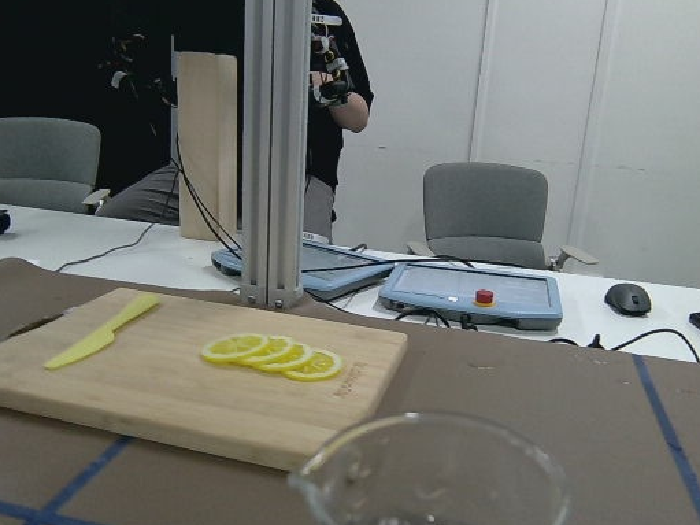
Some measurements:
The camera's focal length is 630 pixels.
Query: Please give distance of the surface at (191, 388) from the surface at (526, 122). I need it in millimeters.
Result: ~2190 mm
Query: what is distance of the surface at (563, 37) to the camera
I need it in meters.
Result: ~2.324 m
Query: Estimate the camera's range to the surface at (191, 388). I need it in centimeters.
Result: ~49.6 cm
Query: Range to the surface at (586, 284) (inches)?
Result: ~49.4 in
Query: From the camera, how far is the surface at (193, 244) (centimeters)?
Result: ~137.1 cm
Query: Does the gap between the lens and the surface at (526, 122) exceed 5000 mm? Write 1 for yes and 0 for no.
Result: 0
